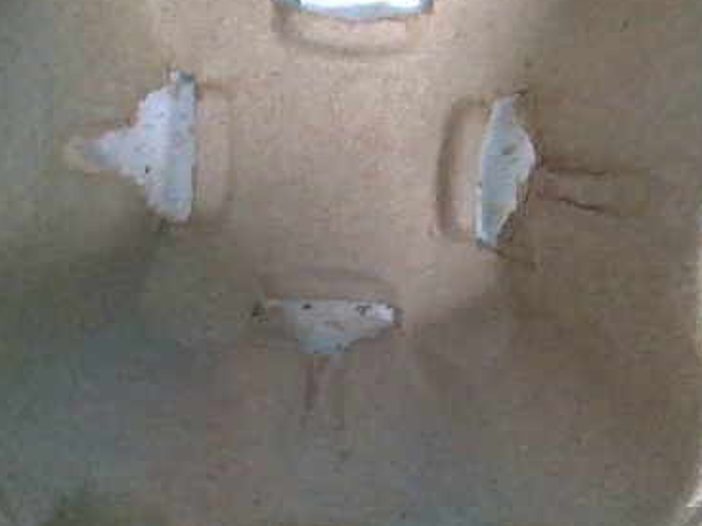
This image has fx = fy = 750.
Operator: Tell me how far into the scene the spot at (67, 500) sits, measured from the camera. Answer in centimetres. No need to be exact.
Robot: 8
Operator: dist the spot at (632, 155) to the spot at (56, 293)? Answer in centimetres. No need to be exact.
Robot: 7
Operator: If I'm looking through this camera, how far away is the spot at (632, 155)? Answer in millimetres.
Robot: 91
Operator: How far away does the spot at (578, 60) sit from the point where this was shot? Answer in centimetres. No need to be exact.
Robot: 10
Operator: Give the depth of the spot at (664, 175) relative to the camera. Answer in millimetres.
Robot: 85
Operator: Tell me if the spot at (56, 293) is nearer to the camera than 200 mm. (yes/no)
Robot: Yes.
